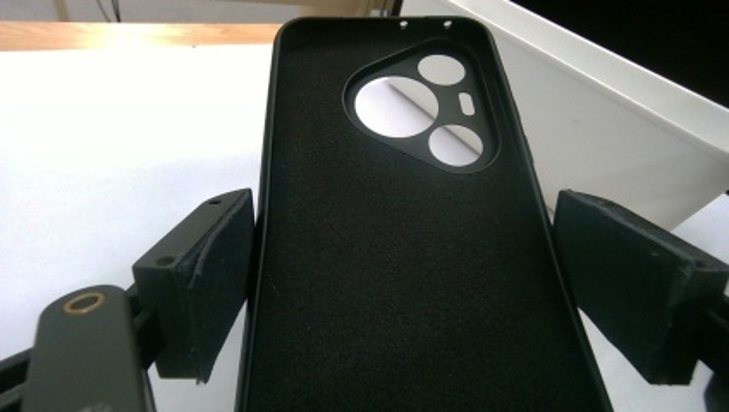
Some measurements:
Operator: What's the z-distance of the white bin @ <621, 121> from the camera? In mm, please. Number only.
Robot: 224
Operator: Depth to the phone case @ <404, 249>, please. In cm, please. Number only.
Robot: 9.5
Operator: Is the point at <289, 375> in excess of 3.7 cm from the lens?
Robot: yes
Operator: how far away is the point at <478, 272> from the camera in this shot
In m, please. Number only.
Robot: 0.091
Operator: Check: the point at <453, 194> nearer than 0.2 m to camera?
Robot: yes
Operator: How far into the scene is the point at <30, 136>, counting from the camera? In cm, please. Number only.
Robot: 21.0
